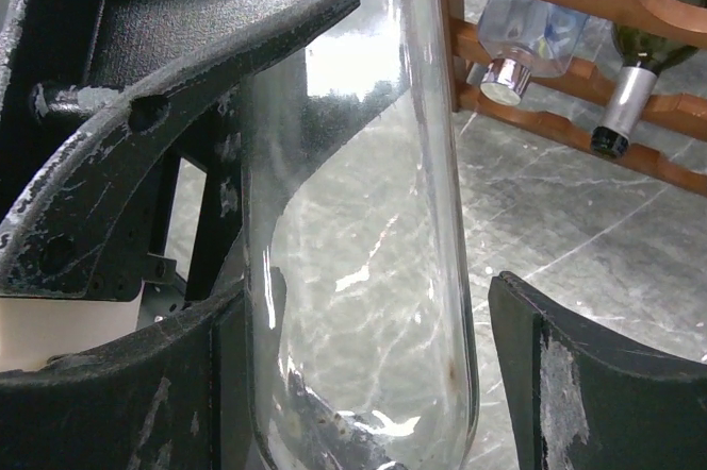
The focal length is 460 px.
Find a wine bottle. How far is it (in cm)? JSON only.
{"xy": [528, 28], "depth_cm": 33.9}
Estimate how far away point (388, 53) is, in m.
0.118
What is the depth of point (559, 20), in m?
0.338
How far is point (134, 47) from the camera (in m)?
0.102
